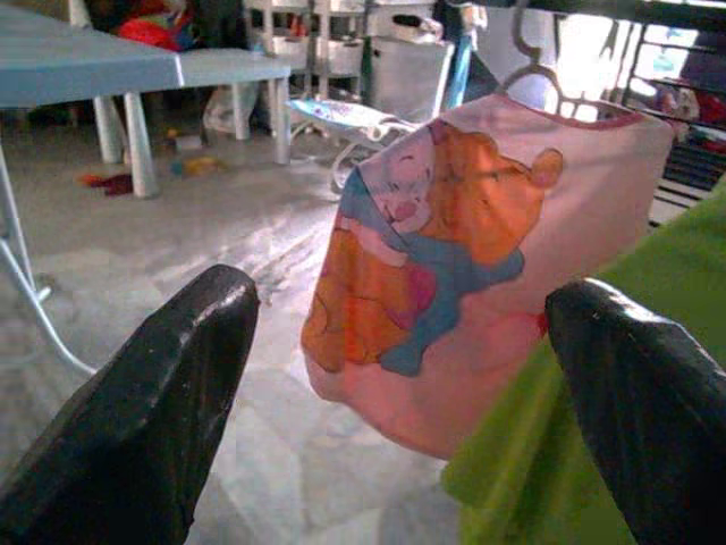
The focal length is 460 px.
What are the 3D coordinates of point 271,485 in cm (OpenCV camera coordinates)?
(-17.7, 41.1, 87.8)

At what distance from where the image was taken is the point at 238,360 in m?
0.09

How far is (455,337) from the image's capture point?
54.8 centimetres

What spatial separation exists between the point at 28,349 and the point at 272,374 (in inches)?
25.50

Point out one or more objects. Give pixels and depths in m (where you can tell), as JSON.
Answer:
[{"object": "pink shirt", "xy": [477, 260], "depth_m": 0.514}, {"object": "pale hanger", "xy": [533, 66]}]

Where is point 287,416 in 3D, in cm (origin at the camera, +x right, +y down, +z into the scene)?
(-16.7, 31.8, 100.4)

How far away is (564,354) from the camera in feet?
0.31

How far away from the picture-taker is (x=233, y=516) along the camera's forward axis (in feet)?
2.73

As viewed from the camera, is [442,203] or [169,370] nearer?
[169,370]

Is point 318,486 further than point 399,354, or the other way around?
point 318,486

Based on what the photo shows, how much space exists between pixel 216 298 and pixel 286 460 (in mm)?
924

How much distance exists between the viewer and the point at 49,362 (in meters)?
1.13

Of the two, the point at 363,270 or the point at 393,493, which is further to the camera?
the point at 393,493

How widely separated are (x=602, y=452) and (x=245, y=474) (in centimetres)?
93.2

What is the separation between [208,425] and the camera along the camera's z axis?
0.247ft

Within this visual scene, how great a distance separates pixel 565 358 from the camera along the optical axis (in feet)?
0.31

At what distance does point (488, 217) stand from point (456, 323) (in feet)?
0.43

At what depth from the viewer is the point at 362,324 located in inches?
21.96
